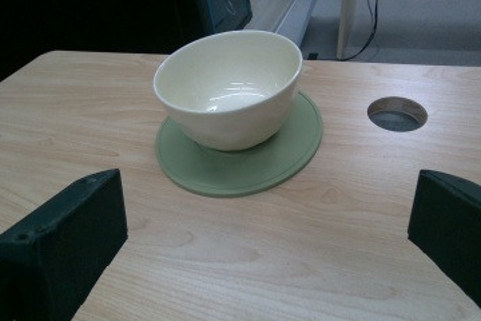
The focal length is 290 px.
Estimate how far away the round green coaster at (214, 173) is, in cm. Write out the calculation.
Actual size ≈ 14.7 cm
Edge pixels: (160, 165), (321, 134)
Size in pixels = sqrt((321 - 160)^2 + (165 - 134)^2) = 164 px
Depth = focal length * actual size / size in pixels = 290 * 14.7 / 164 = 26.0 cm
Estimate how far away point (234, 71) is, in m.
0.29
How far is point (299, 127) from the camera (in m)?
0.27
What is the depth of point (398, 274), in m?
0.17
